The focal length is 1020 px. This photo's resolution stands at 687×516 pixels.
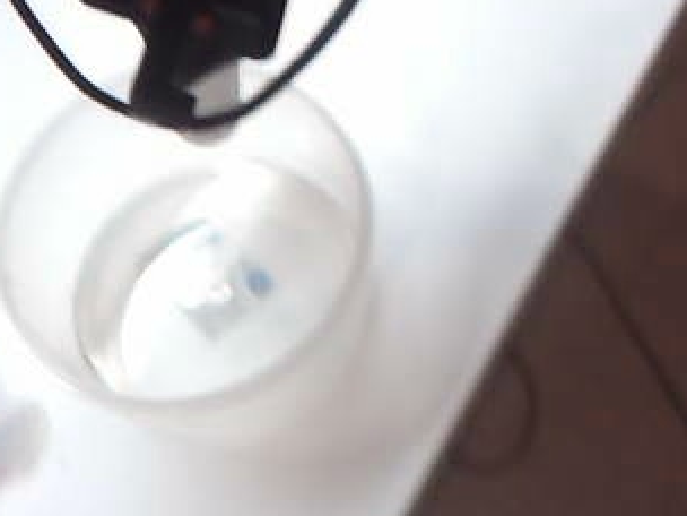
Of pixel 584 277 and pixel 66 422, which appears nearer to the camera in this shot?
pixel 66 422

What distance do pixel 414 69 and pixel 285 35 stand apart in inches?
2.82

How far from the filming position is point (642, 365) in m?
1.20

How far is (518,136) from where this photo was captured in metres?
0.50

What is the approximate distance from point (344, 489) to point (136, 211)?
0.17m

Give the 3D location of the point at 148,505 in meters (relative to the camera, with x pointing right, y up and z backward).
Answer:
(-0.085, -0.107, -0.447)

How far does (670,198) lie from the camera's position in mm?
1284

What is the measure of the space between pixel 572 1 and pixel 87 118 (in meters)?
0.25

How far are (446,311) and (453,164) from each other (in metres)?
0.08

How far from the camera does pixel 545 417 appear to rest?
1193 mm

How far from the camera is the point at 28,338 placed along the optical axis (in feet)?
1.58

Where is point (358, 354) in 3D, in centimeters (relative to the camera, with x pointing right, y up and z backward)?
(0.7, -4.3, -46.3)

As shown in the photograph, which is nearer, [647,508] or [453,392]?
[453,392]

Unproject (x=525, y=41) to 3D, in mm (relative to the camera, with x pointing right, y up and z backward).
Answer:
(92, 109, -518)

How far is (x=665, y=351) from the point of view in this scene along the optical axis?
1205 mm

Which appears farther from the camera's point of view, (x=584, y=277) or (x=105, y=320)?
(x=584, y=277)

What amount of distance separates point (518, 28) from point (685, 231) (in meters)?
0.82

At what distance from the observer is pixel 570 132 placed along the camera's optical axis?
0.49 m

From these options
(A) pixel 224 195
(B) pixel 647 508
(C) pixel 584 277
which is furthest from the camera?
(C) pixel 584 277

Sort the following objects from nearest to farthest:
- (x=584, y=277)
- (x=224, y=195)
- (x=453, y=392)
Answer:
(x=453, y=392)
(x=224, y=195)
(x=584, y=277)

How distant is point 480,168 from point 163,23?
0.788 ft

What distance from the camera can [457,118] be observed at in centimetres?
50.5

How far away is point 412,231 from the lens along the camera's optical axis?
48.3cm
